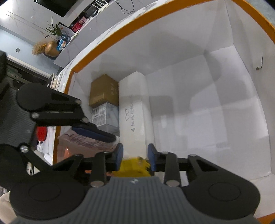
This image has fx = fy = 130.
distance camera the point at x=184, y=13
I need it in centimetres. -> It's about 11.6 centimetres away.
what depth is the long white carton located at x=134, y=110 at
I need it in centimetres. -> Roughly 20.3 centimetres.
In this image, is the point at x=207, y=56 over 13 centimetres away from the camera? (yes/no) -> yes
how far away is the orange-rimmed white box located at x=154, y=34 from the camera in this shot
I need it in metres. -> I'd say 0.156 metres.
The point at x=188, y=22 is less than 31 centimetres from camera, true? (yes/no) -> yes
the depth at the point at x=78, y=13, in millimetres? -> The point at x=78, y=13 sits about 1379 millimetres away.
